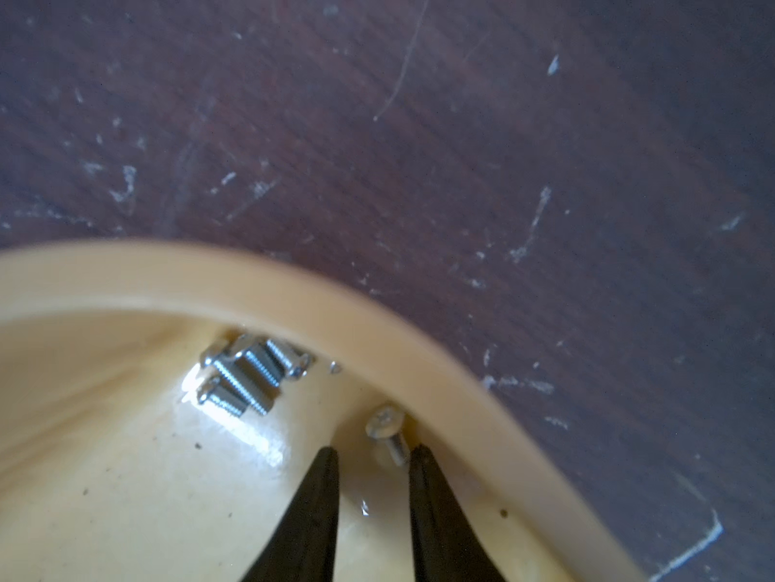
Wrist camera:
Find the gripper displacement, left-right and up-down in the camera view, that aligns it with the screw at <386, 421>. Report lengths in metres. Number only. Positive means left and down. -> [-0.005, -0.013]
What is the forward (approach-axis) distance from the jaw tips to the screw at <386, 421> (metres)? Number only. -> 0.006
